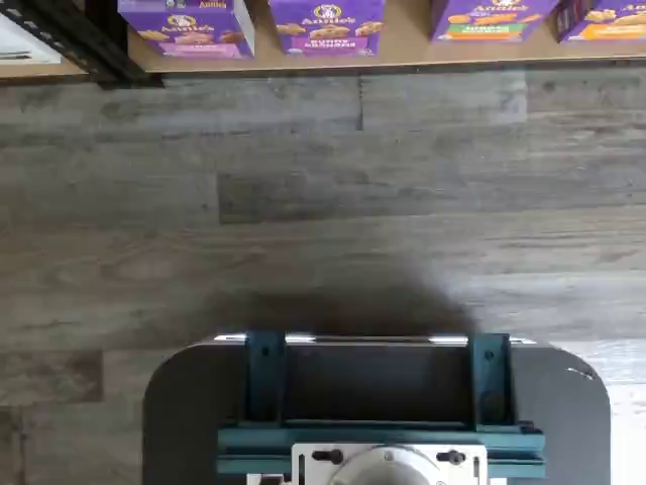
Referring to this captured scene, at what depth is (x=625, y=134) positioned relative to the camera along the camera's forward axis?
3.205ft

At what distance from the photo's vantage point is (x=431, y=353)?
2.134 ft

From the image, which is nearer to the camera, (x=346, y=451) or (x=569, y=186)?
(x=346, y=451)

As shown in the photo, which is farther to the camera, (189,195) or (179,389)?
(189,195)

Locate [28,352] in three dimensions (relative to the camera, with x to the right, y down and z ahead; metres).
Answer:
(-0.494, 0.161, 1.000)

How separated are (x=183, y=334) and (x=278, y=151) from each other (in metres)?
0.34

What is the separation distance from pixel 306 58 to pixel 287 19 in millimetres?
147

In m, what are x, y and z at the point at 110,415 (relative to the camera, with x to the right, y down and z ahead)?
(-0.360, 0.263, 0.996)

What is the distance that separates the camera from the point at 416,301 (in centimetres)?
98.2

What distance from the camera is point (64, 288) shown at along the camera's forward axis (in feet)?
3.28

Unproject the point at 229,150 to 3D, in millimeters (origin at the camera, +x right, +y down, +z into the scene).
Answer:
(-167, -169, 995)

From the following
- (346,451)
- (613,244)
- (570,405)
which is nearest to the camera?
(346,451)

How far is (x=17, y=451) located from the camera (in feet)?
3.28

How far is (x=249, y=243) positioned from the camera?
39.05 inches

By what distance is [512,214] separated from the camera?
0.98 meters

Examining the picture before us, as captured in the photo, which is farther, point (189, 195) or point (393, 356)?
point (189, 195)

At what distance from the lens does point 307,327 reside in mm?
987

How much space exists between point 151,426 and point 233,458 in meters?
0.13

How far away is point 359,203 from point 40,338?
1.854 feet

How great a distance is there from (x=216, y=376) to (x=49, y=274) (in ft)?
1.61

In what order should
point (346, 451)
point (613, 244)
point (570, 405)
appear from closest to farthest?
point (346, 451) → point (570, 405) → point (613, 244)

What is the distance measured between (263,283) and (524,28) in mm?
542

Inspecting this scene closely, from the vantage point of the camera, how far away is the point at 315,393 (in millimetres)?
653
